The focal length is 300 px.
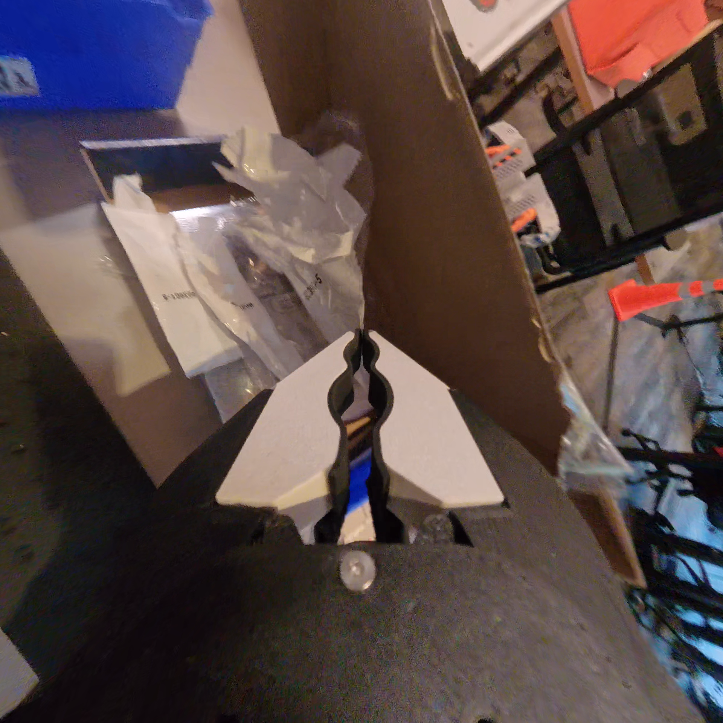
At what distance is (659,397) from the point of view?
9.609 feet

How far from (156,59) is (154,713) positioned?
38.5cm

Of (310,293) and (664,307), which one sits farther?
(664,307)

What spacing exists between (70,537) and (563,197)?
5.256 ft

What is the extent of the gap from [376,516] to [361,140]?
34.1 centimetres

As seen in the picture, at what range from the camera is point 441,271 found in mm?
128

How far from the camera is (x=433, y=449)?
0.247 feet

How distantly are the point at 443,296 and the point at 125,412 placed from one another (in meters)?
0.272

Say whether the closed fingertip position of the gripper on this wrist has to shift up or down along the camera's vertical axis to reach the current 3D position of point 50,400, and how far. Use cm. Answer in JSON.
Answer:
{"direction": "down", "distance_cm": 4.3}

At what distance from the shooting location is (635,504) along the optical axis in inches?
92.40

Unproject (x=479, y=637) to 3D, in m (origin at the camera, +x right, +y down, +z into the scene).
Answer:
(0.017, 0.039, 0.043)

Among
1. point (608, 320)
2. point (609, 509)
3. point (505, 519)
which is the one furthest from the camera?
point (608, 320)

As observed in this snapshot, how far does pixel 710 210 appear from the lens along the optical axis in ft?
2.880

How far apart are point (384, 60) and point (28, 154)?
1.027ft

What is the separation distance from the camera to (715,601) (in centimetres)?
188.5

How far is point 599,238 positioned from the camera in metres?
1.163

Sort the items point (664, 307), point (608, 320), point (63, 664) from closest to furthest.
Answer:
point (63, 664) → point (608, 320) → point (664, 307)

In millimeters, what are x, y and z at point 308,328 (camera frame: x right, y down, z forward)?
(-49, -31, 278)

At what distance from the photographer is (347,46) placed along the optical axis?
0.447ft

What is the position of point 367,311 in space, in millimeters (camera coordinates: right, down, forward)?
(5, -40, 242)

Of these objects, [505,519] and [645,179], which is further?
[645,179]

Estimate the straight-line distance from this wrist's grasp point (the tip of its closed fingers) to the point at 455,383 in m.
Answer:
0.057

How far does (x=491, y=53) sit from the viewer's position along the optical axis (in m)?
0.280

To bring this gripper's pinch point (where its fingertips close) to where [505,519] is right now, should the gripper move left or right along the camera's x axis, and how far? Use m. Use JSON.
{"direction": "right", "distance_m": 0.028}

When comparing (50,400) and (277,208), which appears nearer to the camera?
(277,208)

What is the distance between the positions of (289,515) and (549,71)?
219.9 cm

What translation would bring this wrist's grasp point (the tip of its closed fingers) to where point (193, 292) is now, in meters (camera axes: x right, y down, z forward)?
(-0.135, -0.040, 0.090)
